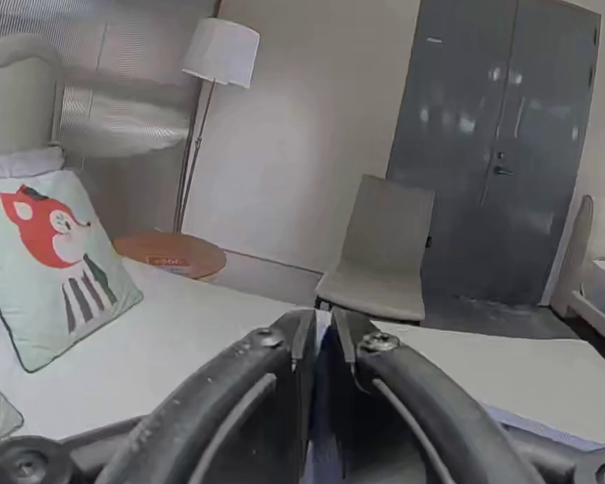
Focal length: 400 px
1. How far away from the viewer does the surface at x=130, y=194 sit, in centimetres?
195 centimetres
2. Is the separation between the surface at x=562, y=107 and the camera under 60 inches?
nope
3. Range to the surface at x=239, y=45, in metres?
1.73 metres
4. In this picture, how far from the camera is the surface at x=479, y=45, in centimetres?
226 centimetres
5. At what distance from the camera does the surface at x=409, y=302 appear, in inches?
62 inches
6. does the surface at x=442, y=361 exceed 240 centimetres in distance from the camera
nope
